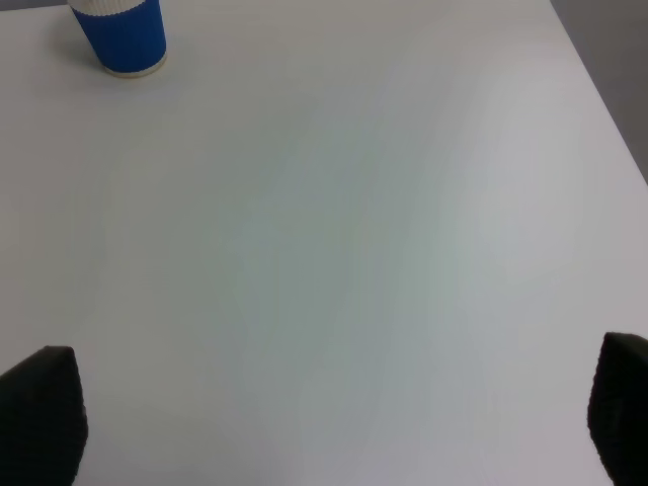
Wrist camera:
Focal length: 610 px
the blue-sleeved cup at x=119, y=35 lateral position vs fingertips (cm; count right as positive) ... -15.8
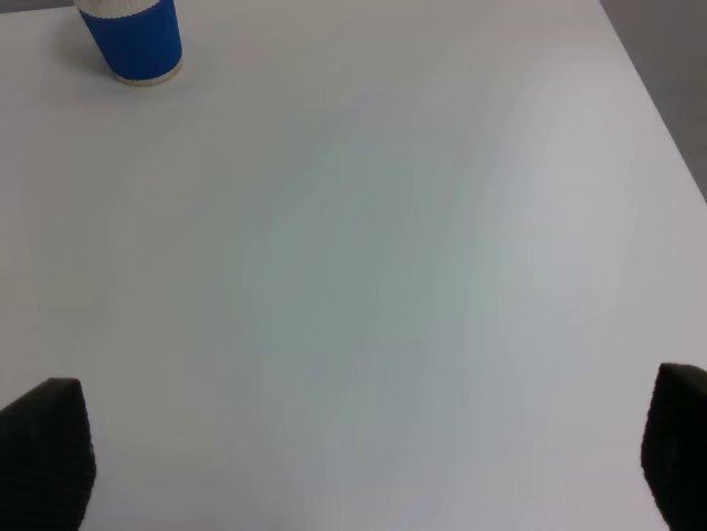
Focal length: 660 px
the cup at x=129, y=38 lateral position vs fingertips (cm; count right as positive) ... -15.8
